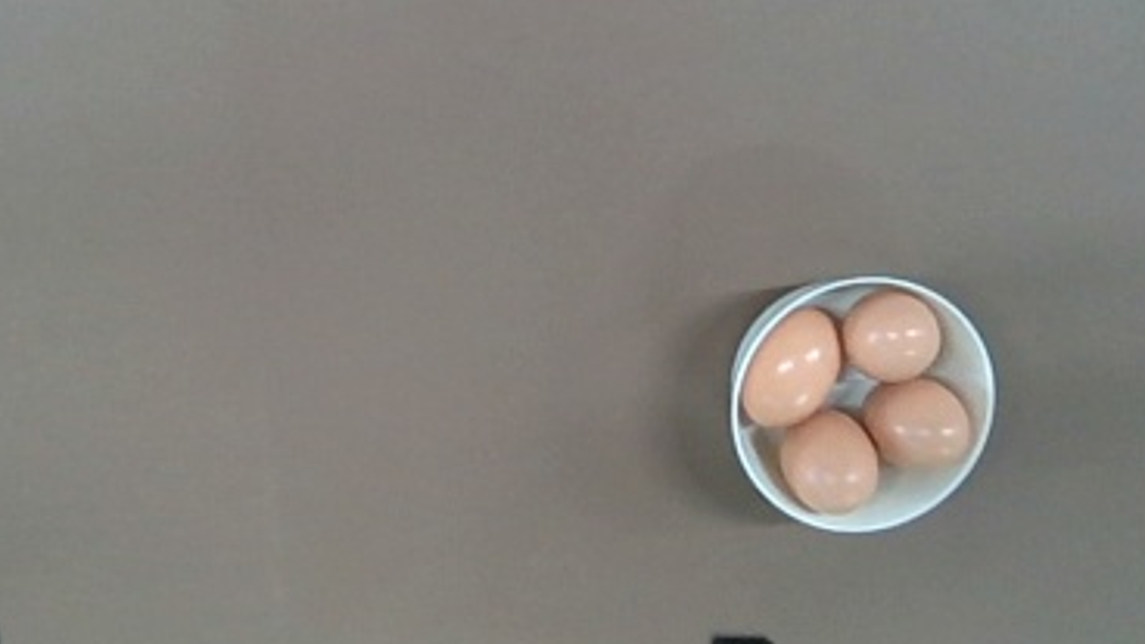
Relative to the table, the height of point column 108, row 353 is 0cm.
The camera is 56cm above the table.
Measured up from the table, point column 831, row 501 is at 5cm.
